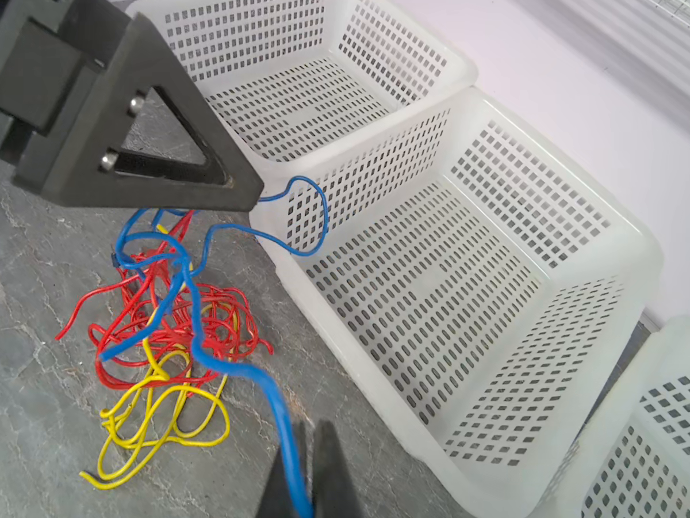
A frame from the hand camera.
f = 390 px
Which is further off, the surface at 71,465 or the surface at 604,327?

Out of the surface at 71,465 and the surface at 604,327, the one further from the camera is the surface at 604,327.

hey which is further back, the surface at 395,379 or the surface at 689,181

Comparing the surface at 689,181 and the surface at 395,379, the more distant object is the surface at 689,181.

Estimate depth: the surface at 292,128.

Along the camera's viewing axis, the surface at 292,128 is 18.8 inches out.

What distance separates the surface at 689,181 from the surface at 292,128?

The distance of the surface at 689,181 from the surface at 292,128 is about 17.6 inches.

what depth is the surface at 291,236 at

The camera sees the surface at 291,236 at a depth of 14.0 inches.

What's the camera depth reading for the surface at 329,210?

Relative to the camera, the surface at 329,210 sits at a depth of 15.1 inches.

How far is the surface at 604,327 to the surface at 71,465?

Straight-line distance, the surface at 604,327 to the surface at 71,465: 16.7 inches.

